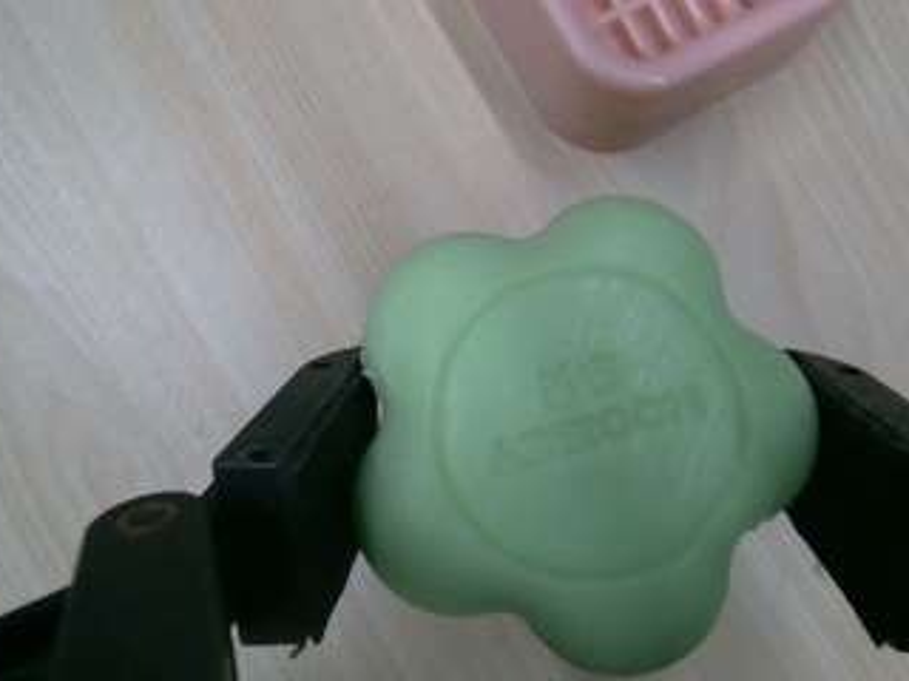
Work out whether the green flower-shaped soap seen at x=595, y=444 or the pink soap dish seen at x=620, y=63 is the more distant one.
the pink soap dish

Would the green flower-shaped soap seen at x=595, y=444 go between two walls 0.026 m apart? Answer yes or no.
no

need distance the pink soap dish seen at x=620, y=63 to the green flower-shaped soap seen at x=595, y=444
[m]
0.097 m

